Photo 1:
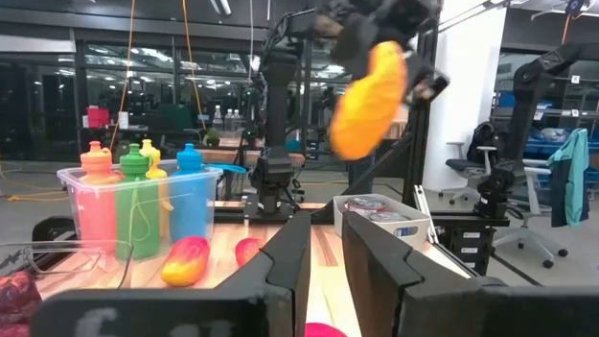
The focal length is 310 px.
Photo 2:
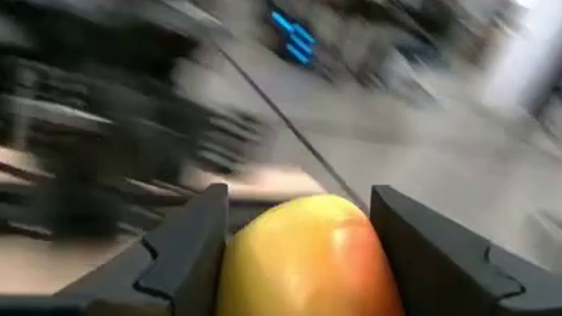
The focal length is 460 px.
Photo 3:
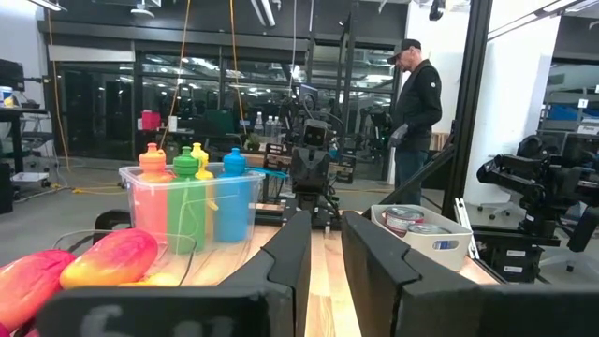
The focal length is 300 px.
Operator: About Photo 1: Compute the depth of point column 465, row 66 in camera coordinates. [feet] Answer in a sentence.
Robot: The z-distance from the camera to point column 465, row 66 is 11.7 ft.
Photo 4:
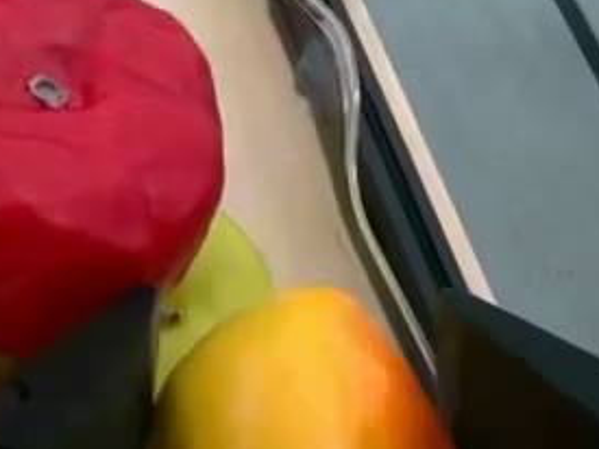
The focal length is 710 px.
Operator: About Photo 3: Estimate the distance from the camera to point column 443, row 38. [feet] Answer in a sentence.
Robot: Point column 443, row 38 lies at roughly 12.4 ft from the camera.
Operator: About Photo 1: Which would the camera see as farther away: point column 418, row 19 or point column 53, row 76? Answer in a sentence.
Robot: Between point column 53, row 76 and point column 418, row 19, the one that lies farther from the camera is point column 53, row 76.
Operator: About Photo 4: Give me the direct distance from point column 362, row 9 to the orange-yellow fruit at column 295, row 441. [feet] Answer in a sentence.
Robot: In the real scene, point column 362, row 9 and the orange-yellow fruit at column 295, row 441 are separated by 0.8 ft, point to point.
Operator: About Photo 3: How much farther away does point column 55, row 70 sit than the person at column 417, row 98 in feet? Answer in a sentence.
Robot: Subtracting the depth of the person at column 417, row 98 from that of point column 55, row 70 gives 7.2 ft.
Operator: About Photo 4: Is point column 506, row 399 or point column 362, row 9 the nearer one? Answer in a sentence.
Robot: Between point column 506, row 399 and point column 362, row 9, the one closer to the camera is point column 506, row 399.
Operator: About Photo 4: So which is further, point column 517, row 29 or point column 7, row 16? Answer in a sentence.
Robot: Seen from the camera, of point column 517, row 29 and point column 7, row 16 the further one is point column 517, row 29.
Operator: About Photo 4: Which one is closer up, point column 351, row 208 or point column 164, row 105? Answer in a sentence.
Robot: The nearer to the camera, of point column 351, row 208 and point column 164, row 105, is point column 164, row 105.
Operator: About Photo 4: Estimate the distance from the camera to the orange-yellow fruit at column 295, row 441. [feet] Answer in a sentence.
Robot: The depth of the orange-yellow fruit at column 295, row 441 is 0.3 ft.
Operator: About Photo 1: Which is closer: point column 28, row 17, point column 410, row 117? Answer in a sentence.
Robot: Of point column 28, row 17 and point column 410, row 117, nearest the camera position is point column 410, row 117.
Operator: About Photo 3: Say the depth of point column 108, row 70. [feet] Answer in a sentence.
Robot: The distance between the lens and point column 108, row 70 is 14.7 ft.
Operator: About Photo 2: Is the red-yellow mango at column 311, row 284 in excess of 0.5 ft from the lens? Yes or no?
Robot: no
